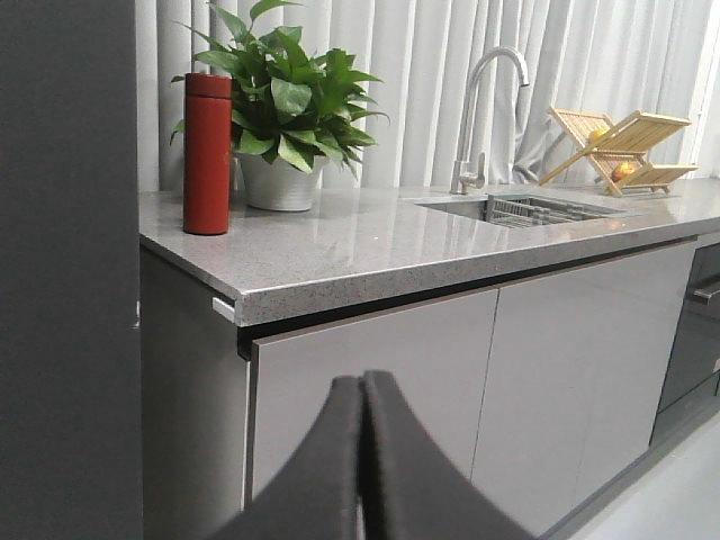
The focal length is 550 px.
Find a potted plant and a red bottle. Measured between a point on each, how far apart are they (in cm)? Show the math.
Potted plant: pixel (282, 113), depth ≈ 92.2 cm
Red bottle: pixel (208, 152), depth ≈ 79.2 cm
Difference in the image plane ≈ 12.6 cm
Depth difference = 92.2 − 79.2 = 13.0 cm
Straight-line distance = √(difference in the image plane² + depth difference²) = √(12.6² + 13.0²) = 18.1 cm
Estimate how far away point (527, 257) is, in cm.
97.3
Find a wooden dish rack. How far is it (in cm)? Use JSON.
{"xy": [619, 147], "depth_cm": 197.4}
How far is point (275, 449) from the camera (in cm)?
69.5
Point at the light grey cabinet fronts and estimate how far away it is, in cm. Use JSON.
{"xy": [433, 366], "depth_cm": 86.8}
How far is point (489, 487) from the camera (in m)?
1.092
